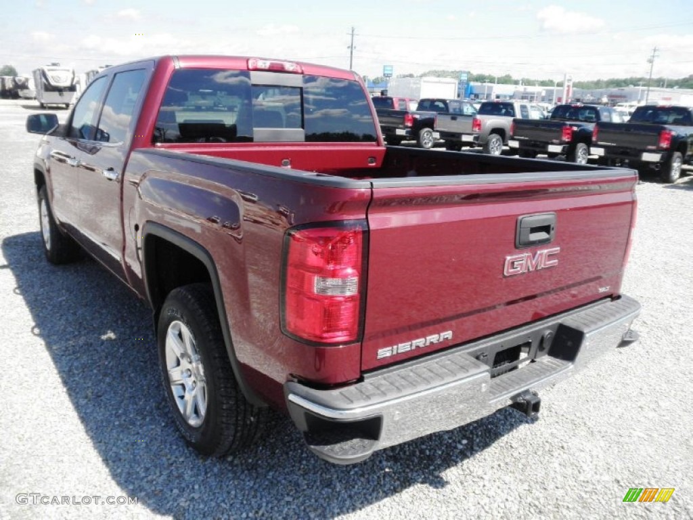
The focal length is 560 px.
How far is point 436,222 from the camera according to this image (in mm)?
2109

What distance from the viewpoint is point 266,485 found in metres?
2.67

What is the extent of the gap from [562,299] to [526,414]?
0.63 metres

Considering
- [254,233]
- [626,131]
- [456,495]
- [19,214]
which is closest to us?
[254,233]

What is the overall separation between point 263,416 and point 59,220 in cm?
346

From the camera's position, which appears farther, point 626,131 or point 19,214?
point 626,131

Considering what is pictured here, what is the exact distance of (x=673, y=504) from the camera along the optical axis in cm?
264

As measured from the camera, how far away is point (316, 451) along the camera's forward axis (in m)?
2.02

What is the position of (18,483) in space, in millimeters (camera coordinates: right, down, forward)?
(-1540, 1050, 2609)

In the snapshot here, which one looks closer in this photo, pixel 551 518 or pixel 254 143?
pixel 551 518

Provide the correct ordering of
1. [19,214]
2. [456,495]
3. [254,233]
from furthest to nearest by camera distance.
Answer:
1. [19,214]
2. [456,495]
3. [254,233]

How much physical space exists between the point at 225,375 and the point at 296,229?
93 cm

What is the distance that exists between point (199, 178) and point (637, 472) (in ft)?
8.62

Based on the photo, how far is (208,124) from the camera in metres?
3.54

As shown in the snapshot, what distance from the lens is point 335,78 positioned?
13.6 feet

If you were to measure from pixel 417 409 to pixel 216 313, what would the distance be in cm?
111

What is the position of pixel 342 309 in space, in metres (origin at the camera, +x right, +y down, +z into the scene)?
(-0.02, 0.17, 1.97)

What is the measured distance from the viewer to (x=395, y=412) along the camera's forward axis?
200 cm

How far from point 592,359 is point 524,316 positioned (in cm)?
48

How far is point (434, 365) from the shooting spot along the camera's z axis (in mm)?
2219

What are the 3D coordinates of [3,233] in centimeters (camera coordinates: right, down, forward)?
(-438, -33, 709)

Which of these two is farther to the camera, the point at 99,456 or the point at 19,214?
the point at 19,214

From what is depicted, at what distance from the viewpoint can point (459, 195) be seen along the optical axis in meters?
2.14
